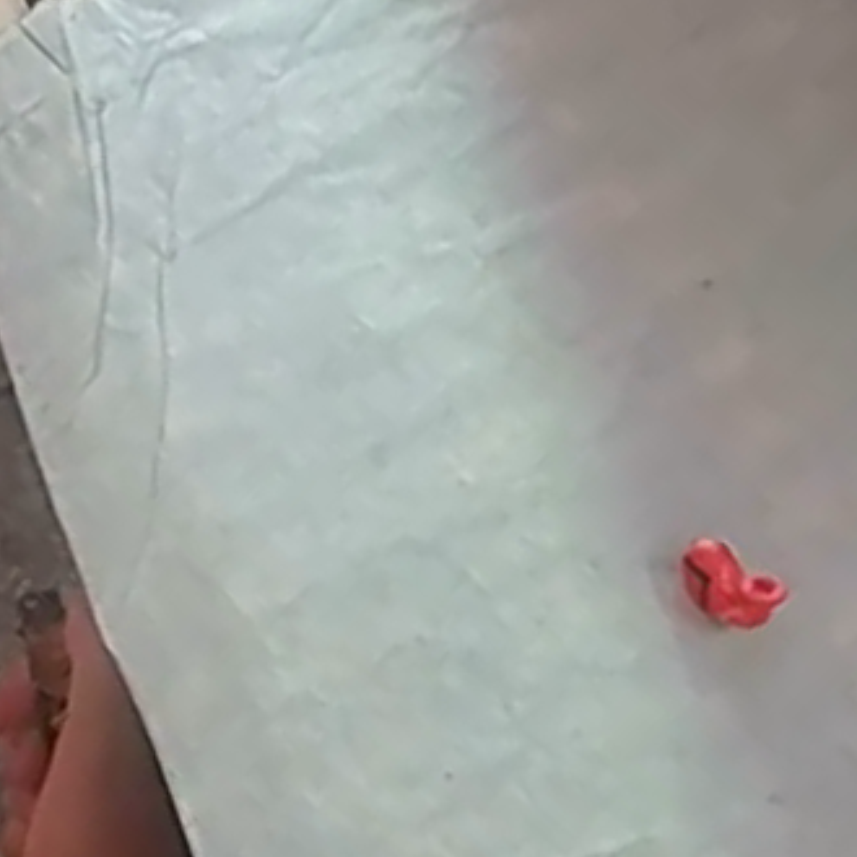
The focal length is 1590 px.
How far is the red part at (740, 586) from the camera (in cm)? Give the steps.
Endpoints: (681, 556), (772, 618)
Actual size ≈ 2.3 cm
Size in pixels = √((772 - 681)² + (618 - 556)²) = 110 px
Depth = focal length · actual size / size in pixels = 1590 · 2.3 / 110 = 33.2 cm
